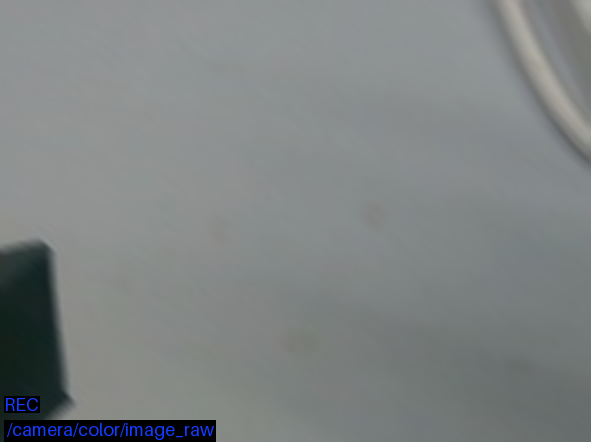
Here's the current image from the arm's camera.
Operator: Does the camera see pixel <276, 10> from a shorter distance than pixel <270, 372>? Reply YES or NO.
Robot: NO.
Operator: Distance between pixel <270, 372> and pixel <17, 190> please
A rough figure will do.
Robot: 114 millimeters.
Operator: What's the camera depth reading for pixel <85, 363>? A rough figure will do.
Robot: 201 millimeters.
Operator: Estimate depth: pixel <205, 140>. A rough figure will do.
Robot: 222 millimeters.
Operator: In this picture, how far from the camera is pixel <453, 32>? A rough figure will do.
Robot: 215 millimeters.
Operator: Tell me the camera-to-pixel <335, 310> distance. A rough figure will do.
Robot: 188 millimeters.
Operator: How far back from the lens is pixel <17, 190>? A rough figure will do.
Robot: 234 millimeters.
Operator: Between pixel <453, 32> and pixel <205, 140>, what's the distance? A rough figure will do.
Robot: 88 millimeters.
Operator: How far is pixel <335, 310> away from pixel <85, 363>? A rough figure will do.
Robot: 77 millimeters.
